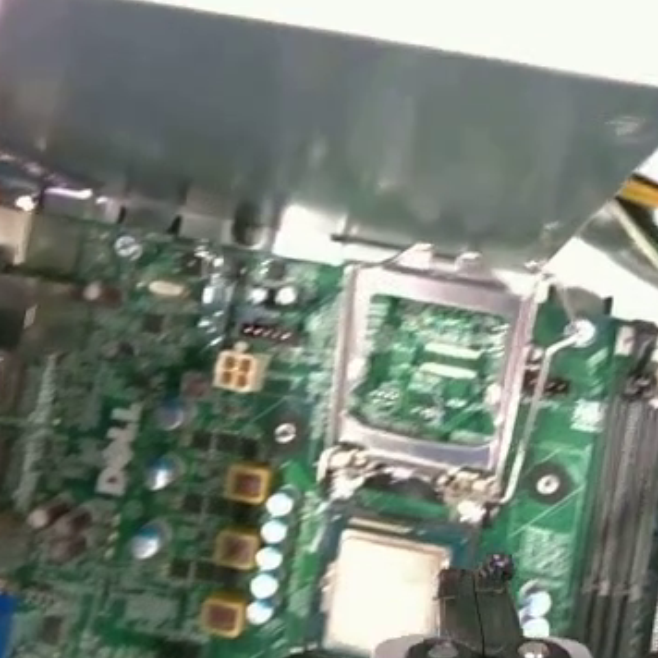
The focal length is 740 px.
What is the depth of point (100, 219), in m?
0.219
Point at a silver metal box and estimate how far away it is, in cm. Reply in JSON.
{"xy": [302, 43], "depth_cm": 7.4}
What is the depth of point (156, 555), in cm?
20.8
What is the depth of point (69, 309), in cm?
20.3
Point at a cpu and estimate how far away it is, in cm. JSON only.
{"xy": [381, 570], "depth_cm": 20.0}
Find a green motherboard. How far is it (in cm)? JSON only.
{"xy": [170, 416], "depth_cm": 20.8}
